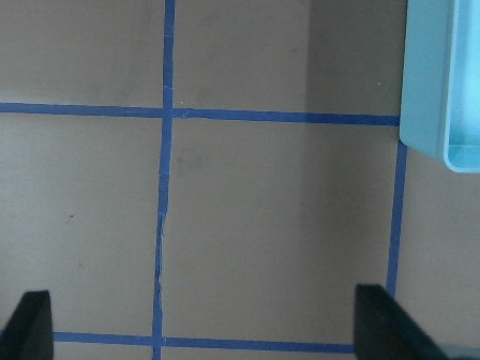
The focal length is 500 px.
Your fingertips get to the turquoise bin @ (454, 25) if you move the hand 0.222 metres to the right, 0.111 metres up and 0.248 metres forward.
